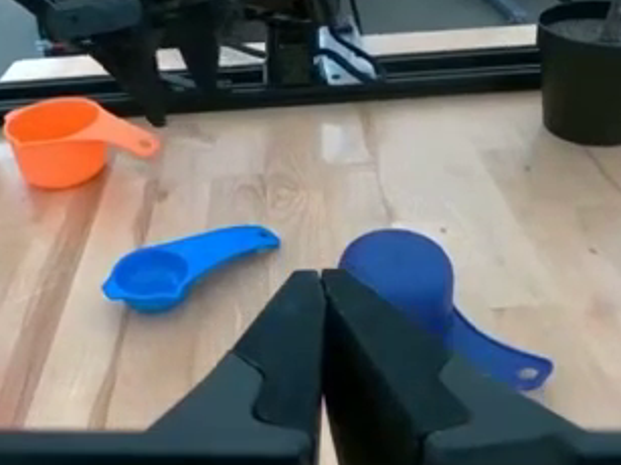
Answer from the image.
For the spot at (9, 182) versus the spot at (53, 302), the deeper object is the spot at (9, 182).
How much farther the spot at (555, 55) is than the spot at (571, 409) from the camera: 17.7 centimetres.
The distance of the spot at (9, 182) from the spot at (555, 55) is about 47.0 centimetres.
